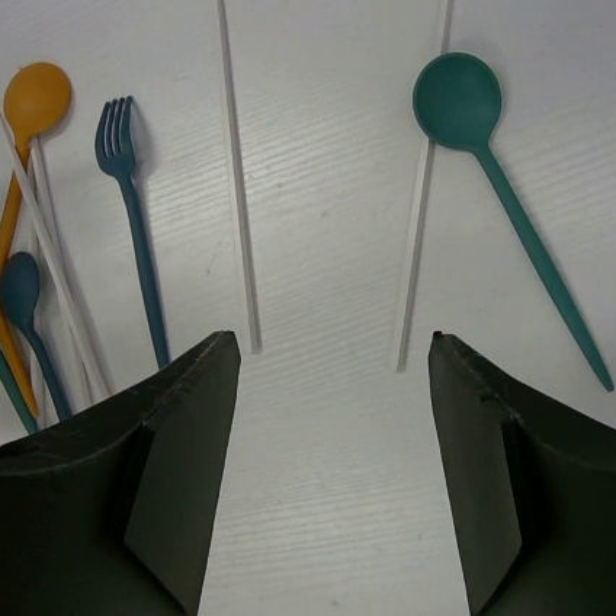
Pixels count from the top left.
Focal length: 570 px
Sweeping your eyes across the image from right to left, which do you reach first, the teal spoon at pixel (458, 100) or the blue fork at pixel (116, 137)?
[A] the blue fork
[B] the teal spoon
[B]

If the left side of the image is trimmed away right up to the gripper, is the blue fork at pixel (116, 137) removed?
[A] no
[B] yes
[B]

